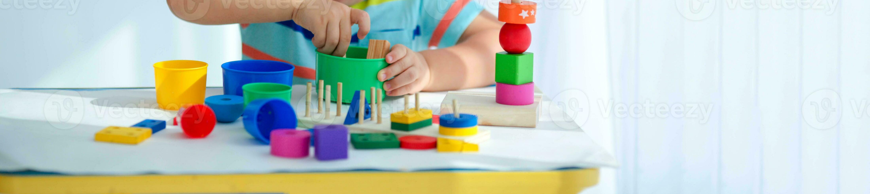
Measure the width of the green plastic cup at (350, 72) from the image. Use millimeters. 69 millimeters.
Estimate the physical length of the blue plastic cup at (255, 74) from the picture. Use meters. 0.073 meters.
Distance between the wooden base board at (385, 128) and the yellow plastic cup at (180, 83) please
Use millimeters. 227 millimeters.
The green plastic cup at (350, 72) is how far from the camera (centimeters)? 85.4 centimeters.
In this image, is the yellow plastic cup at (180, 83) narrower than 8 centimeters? Yes.
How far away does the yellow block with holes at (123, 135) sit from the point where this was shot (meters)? 0.691 meters.
